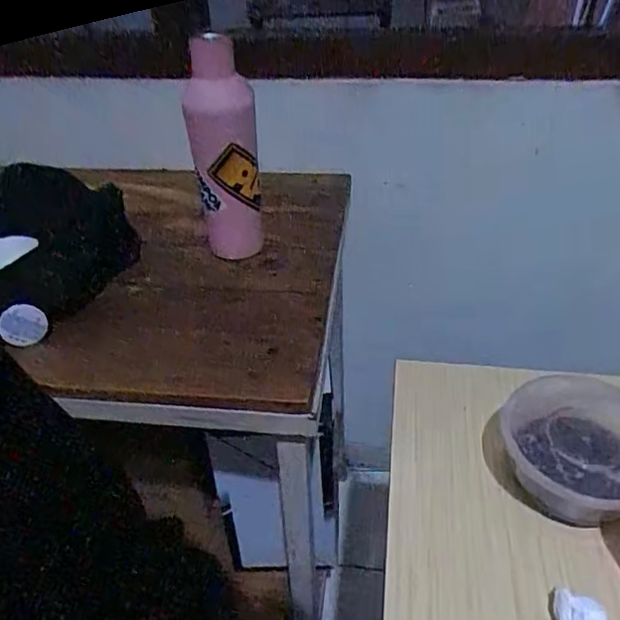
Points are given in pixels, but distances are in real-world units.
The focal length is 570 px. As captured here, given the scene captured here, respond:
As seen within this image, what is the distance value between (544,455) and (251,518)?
50.6cm

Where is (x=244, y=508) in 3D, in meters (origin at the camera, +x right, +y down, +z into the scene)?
(-0.090, 0.275, 0.784)

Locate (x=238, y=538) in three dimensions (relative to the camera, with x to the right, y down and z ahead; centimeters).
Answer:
(-10.2, 32.8, 81.3)

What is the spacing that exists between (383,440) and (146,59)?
0.868m

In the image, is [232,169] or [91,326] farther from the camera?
[232,169]

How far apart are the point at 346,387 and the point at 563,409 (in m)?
0.729

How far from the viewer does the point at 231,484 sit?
0.763m

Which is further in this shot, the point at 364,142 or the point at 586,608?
the point at 364,142

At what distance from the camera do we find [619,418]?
1.376ft

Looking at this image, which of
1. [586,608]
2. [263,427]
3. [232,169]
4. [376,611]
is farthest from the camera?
[376,611]

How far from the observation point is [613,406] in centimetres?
42.4

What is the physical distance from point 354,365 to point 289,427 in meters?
0.627

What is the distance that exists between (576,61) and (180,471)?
702 mm

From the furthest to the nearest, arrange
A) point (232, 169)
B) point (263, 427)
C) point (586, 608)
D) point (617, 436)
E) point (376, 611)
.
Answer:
point (376, 611) → point (232, 169) → point (263, 427) → point (617, 436) → point (586, 608)

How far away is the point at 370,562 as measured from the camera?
1107mm

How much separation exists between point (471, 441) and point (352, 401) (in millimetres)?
664

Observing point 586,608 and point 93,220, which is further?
point 93,220

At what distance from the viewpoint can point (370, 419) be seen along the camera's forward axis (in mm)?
1188

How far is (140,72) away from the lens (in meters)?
0.745

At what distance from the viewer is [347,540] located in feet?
3.731

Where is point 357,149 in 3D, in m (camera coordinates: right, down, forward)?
(0.058, -0.199, 0.699)

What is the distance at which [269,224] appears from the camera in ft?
2.538

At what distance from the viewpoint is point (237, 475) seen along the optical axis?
29.51 inches
